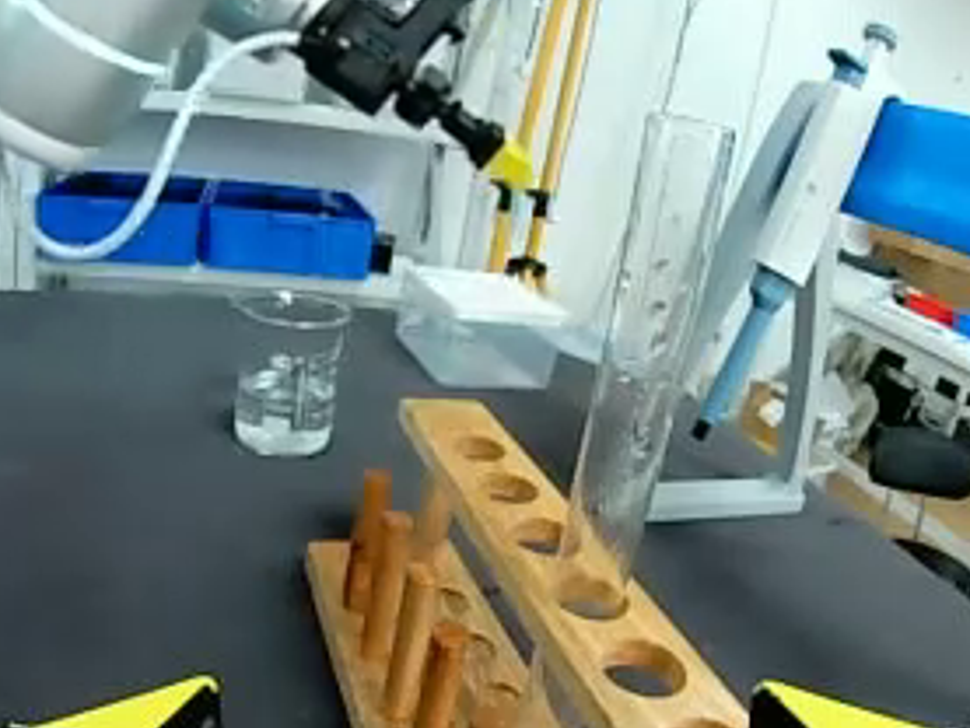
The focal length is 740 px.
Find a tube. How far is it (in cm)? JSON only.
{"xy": [681, 155], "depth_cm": 14.3}
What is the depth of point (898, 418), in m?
2.969
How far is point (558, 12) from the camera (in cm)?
159.9
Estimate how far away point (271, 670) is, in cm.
25.9
